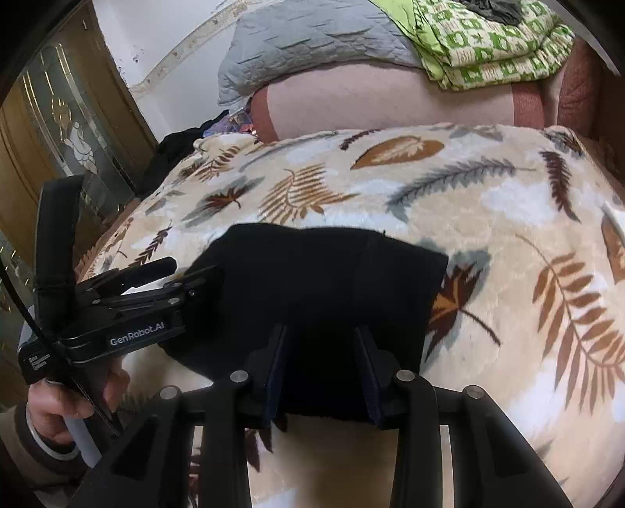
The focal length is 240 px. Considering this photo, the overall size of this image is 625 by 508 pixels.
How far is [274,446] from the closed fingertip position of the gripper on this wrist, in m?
0.10

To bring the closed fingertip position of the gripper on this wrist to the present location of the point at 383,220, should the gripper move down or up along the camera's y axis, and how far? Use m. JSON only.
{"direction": "up", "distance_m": 0.088}

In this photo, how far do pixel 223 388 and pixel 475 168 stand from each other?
36.0 cm

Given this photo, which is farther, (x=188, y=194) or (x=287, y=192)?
(x=188, y=194)

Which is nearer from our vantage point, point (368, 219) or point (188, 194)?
point (368, 219)

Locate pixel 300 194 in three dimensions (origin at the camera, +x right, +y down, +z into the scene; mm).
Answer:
(-26, -108, 338)

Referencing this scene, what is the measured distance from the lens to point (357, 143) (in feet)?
1.34

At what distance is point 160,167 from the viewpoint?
702 mm

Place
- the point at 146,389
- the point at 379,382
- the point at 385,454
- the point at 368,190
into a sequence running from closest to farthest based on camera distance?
the point at 379,382, the point at 385,454, the point at 146,389, the point at 368,190

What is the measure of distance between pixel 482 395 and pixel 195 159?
87.8 cm

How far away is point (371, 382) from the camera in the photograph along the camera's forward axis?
7.8 centimetres

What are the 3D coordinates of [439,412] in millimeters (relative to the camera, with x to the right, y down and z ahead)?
(39, 46, 61)

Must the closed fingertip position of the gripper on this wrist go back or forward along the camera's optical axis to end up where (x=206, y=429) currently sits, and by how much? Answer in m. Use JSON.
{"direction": "back", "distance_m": 0.079}

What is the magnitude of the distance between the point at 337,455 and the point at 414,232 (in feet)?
0.69

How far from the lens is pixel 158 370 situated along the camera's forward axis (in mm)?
206

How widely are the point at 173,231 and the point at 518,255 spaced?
512 mm

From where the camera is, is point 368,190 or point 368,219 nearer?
point 368,219

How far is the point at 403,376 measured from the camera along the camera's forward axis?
0.07 m

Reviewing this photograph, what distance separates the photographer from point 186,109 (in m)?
0.91

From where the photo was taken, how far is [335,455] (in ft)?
0.42

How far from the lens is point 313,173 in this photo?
37.0 centimetres

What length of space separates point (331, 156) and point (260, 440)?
420 mm

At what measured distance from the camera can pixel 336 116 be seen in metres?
0.51

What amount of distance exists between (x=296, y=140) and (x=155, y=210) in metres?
0.37

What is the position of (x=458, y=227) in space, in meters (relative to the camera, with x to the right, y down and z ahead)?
(0.142, -0.042, 0.212)

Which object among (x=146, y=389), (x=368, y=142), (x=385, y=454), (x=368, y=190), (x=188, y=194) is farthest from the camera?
(x=188, y=194)

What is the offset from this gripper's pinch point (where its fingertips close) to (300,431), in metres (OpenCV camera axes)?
(-0.014, 0.079, 0.014)
